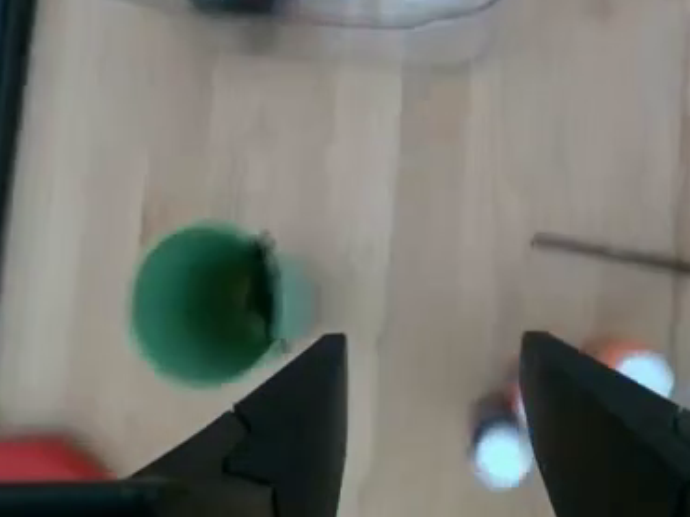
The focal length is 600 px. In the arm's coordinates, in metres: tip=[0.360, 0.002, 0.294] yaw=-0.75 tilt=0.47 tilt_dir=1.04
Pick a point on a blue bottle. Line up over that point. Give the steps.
Blue bottle: pixel (499, 443)
Where the gripper would land: (443, 323)
Error right in the picture ≈ 0.028 m
Error up in the picture ≈ -0.058 m
Picture right, in the arm's axes = (cos(yaw), sin(yaw)) = (cos(-0.75), sin(-0.75)) = (0.732, -0.682)
Picture up, in the arm's axes = (-sin(yaw), cos(yaw)) = (0.682, 0.732)
Move = error right × picture right + error up × picture up = 0.028 × (0.732, -0.682) + (-0.058) × (0.682, 0.732) = (-0.019, -0.062) m
Target = tip + move = (0.360, 0.002) + (-0.019, -0.062) = (0.341, -0.060) m
Distance to move = √((-0.019)² + (-0.062)²) = 0.065 m
Lined up already (within 0.02 m)? 0.065 ≥ 0.02, so no
